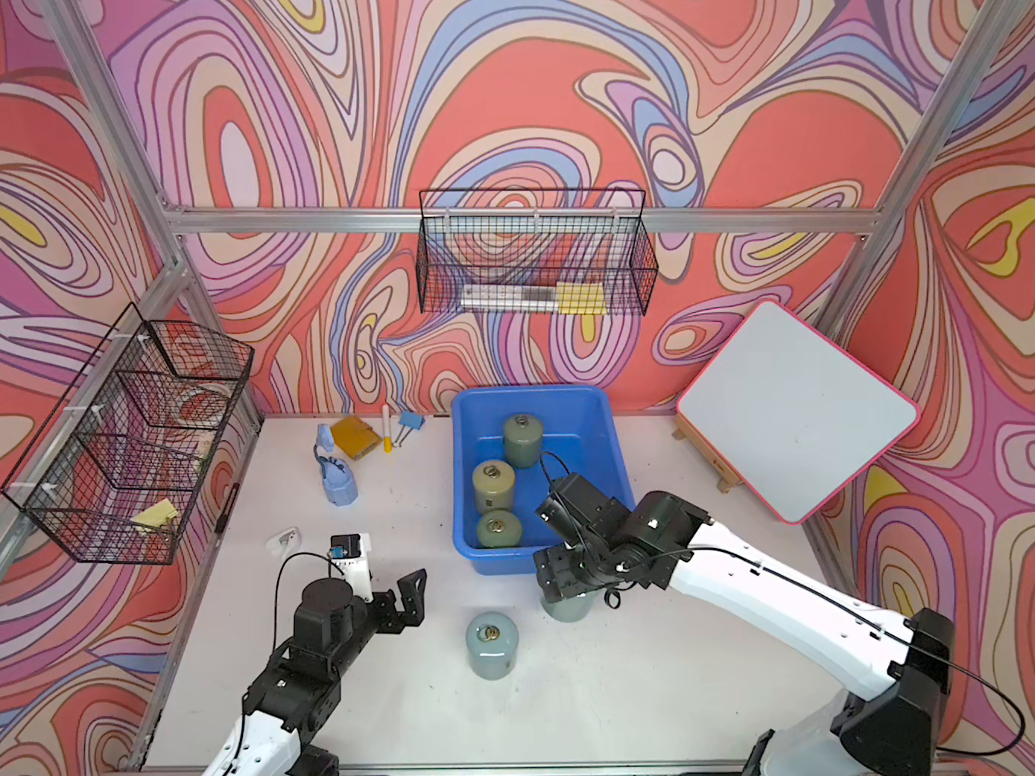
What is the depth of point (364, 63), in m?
0.769
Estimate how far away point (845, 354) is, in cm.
92.4
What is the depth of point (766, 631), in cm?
48.0
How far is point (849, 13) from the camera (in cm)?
72.4
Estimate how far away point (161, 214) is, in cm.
87.8
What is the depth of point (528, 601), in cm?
93.8
